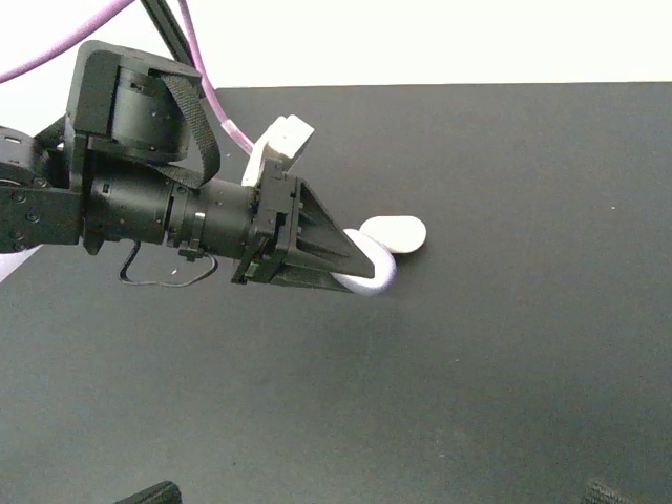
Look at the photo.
the depth at the spot at pixel 213,437?
1. 0.80 m 2. 0.37 m
2.
Check whether the distance from the camera to the spot at pixel 582,420 exceeds 0.1 m.
1. Yes 2. No
1.
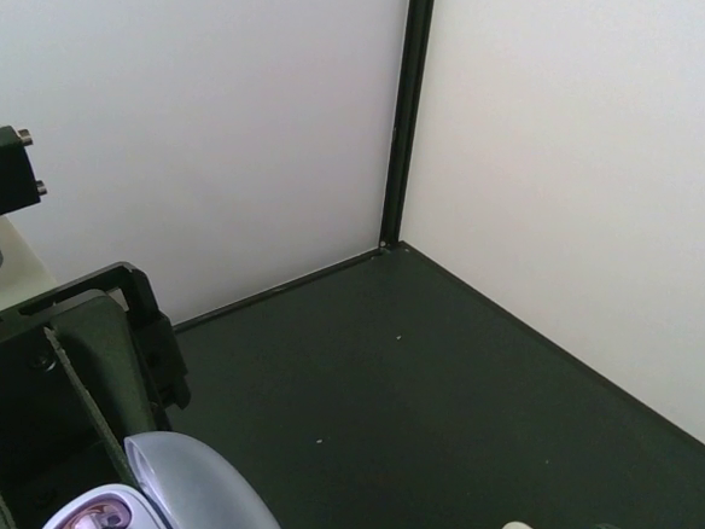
the depth at the spot at pixel 525,403?
1. 0.72 m 2. 0.30 m 3. 0.47 m 4. 0.20 m
1.
Check whether the distance from the camera to the spot at pixel 622,116 exceeds 0.4 m.
1. No 2. Yes
2.
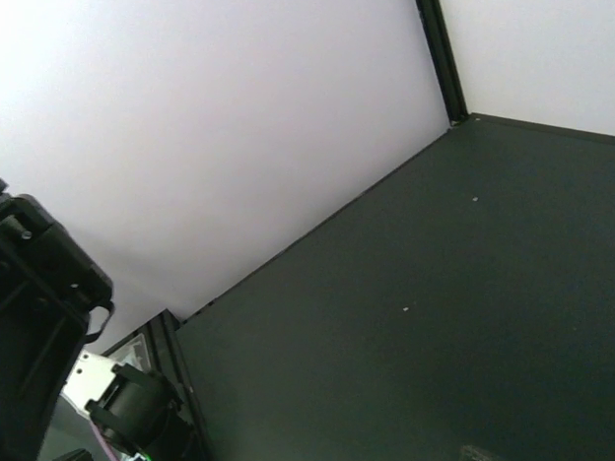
the depth at the spot at pixel 566,415?
1. 0.41 m 2. 1.72 m 3. 3.51 m 4. 0.84 m
1.
Check whether the distance from the camera to the spot at pixel 251,25 exceeds 0.5 m.
1. Yes 2. No
1.
